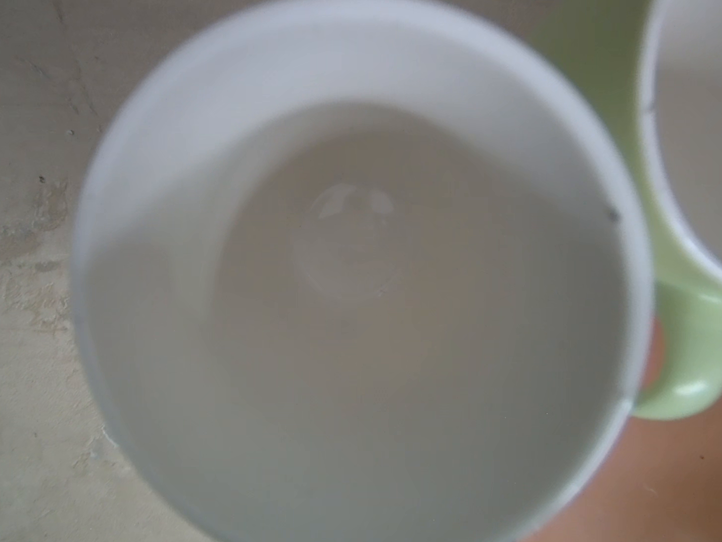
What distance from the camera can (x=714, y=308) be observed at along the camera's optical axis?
0.08 m

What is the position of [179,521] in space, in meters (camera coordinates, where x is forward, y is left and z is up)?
(0.176, 0.101, -0.129)

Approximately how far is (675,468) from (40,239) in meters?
0.35

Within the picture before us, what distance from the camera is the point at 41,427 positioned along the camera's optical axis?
158 millimetres

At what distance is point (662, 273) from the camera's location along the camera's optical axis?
8.2 centimetres

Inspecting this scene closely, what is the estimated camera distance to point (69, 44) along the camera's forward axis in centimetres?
13.3

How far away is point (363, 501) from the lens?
7.3cm

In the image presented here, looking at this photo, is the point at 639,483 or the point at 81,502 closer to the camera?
the point at 81,502

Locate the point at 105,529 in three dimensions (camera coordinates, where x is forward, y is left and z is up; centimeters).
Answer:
(17.1, 14.2, -13.4)

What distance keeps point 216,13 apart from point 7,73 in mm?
99

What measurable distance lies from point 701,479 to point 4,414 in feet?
1.23

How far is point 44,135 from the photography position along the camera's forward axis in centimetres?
13.7

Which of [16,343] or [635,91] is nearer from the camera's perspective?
[635,91]

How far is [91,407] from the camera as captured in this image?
16.0 centimetres

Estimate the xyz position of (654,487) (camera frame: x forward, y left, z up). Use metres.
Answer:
(0.205, -0.158, -0.110)

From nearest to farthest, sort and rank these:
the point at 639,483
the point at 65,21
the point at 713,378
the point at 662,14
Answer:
the point at 662,14
the point at 713,378
the point at 65,21
the point at 639,483

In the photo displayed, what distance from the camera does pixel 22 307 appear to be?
147 mm

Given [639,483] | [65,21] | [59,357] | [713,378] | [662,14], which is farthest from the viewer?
[639,483]

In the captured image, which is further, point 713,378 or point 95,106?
point 95,106

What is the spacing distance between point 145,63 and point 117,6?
0.083 feet

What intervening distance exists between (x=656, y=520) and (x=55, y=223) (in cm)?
35.0

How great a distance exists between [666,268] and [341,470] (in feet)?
0.27

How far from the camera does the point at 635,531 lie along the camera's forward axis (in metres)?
0.21
